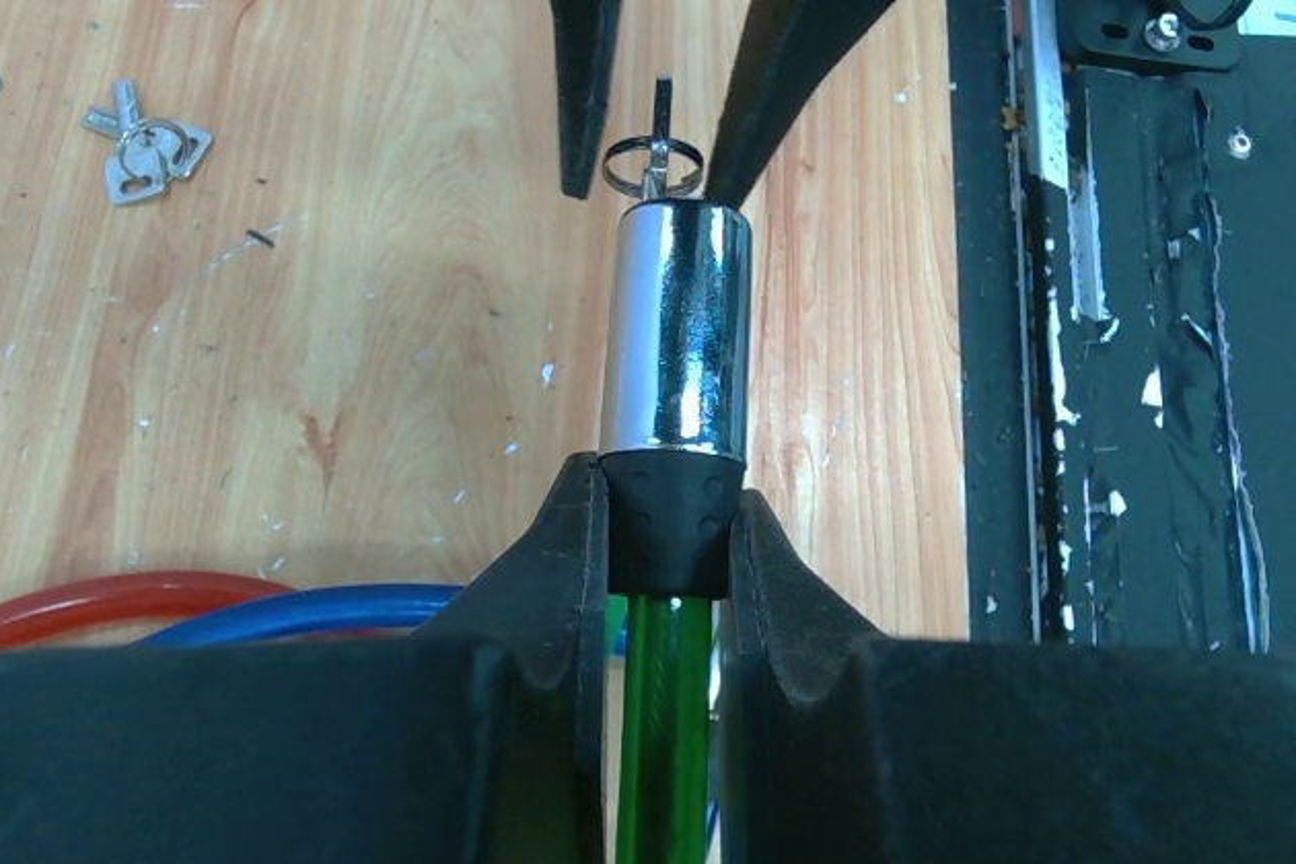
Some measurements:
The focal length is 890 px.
Prompt: For a 40 mm opening, is the chrome cylinder narrow enough? (yes/no)
Response: Yes

Prompt: How long is it, the chrome cylinder in mm? A rough figure will do. Just the number.
Response: 37

